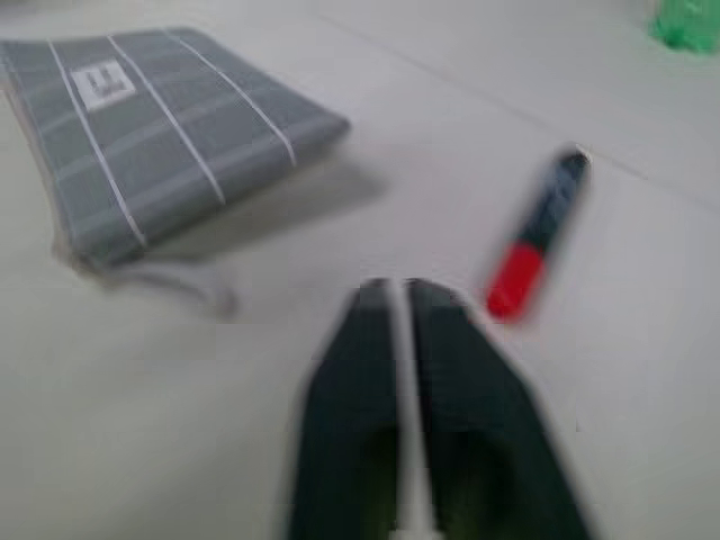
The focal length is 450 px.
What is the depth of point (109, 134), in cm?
19.4
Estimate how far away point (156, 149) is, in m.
0.186
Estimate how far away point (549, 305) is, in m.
0.175
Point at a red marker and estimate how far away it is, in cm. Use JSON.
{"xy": [519, 276], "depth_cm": 17.0}
